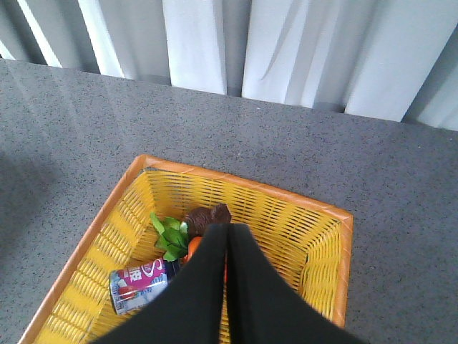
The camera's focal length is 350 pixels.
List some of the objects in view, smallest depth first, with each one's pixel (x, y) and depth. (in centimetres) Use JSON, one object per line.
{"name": "pink and white can", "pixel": [131, 288], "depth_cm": 38.1}
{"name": "yellow plastic crate", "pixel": [308, 241], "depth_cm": 45.4}
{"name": "white curtain", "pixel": [396, 60], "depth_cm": 50.8}

